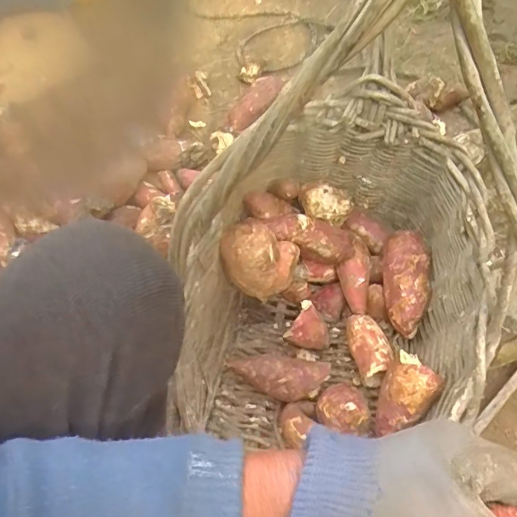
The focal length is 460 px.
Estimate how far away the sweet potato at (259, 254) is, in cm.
65.1
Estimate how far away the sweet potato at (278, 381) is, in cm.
61.6
